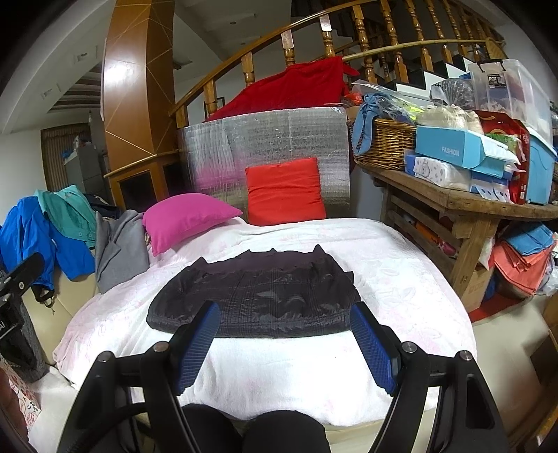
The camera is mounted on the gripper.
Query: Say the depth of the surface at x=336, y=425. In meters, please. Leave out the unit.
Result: 0.266
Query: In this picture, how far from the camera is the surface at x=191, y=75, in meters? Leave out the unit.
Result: 2.992
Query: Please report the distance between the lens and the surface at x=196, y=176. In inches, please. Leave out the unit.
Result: 48.2
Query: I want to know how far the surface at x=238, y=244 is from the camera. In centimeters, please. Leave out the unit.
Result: 86.8
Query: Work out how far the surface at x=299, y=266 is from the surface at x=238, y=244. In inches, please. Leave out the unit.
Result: 14.6
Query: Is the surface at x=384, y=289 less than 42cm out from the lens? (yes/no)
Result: no
